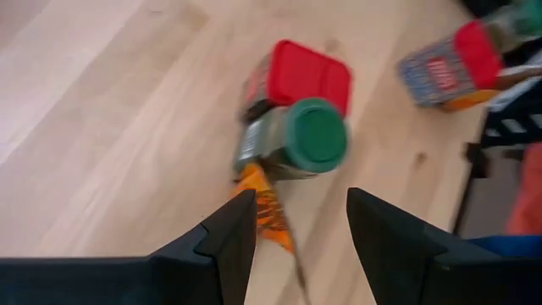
how should the end effector move to reach the green-lidded jar at <307, 155>, relative to itself
right 9 mm / up 3 mm / forward 48 mm
